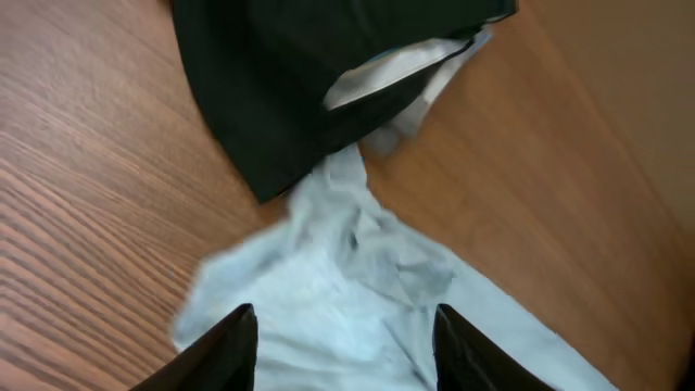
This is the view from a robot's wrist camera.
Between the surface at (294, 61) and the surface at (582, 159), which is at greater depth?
surface at (582, 159)
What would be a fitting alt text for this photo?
A gripper's black fingers hover over crumpled light and dark fabric on a brown wood-grain surface.
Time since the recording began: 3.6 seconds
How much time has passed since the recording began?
3.6 seconds have passed since the recording began.
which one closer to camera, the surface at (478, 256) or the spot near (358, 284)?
spot near (358, 284)
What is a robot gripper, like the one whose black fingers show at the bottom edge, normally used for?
It is normally used for grasping, holding and moving objects.
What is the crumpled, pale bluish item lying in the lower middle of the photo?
It is a piece of pale cloth, possibly a garment or towel.
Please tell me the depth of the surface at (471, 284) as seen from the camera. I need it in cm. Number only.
38.3
